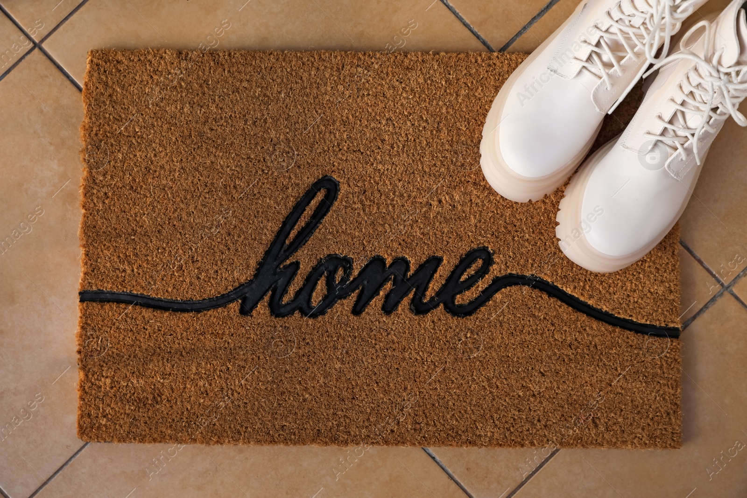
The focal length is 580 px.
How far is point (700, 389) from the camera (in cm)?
58.4
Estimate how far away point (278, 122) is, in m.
0.578
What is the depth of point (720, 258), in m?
0.586
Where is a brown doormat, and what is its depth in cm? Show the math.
Location: (347, 265)
Opposite edges: (82, 189), (678, 363)
Apparent size = √((678 − 82)² + (363 − 189)²) = 621 px
True size ≈ 62.0 cm
Depth = focal length × true size / apparent size = 580 × 62.0 / 621 = 57.9 cm
